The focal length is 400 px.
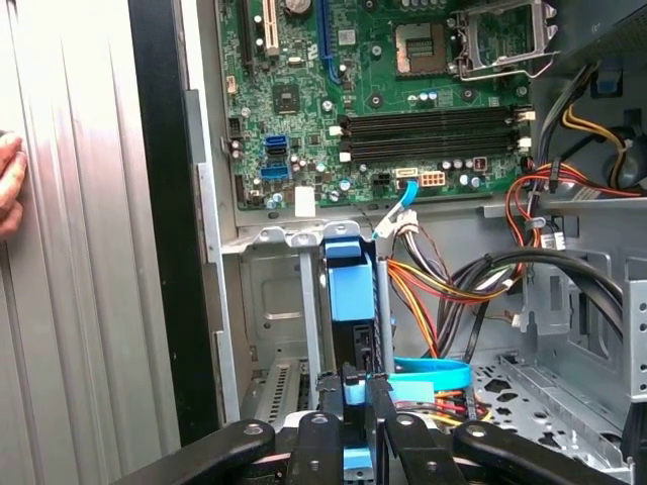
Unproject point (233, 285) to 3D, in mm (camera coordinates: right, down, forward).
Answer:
(-71, 30, 313)

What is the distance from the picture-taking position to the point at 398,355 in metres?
0.349

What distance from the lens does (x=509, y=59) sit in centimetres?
30.3

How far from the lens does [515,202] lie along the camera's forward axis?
33.3cm

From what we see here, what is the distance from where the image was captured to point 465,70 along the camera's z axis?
316 millimetres

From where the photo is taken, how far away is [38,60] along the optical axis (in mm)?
333

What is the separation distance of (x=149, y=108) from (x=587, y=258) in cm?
27.8

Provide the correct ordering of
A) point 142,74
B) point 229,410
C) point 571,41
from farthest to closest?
1. point 571,41
2. point 229,410
3. point 142,74

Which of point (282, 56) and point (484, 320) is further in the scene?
point (484, 320)

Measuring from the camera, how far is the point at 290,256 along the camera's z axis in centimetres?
34.7

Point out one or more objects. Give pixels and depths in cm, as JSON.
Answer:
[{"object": "green motherboard", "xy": [404, 100], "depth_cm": 32.1}, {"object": "disk", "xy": [351, 304], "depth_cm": 19.4}]

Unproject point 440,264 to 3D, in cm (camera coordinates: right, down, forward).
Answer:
(9.2, 1.3, 31.5)

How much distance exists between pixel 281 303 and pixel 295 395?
9.0cm

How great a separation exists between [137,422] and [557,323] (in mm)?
363

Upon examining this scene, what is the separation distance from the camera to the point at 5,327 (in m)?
0.348

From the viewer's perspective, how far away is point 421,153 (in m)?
0.321

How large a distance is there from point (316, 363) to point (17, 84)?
34.9 centimetres

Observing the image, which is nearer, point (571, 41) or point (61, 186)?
point (571, 41)
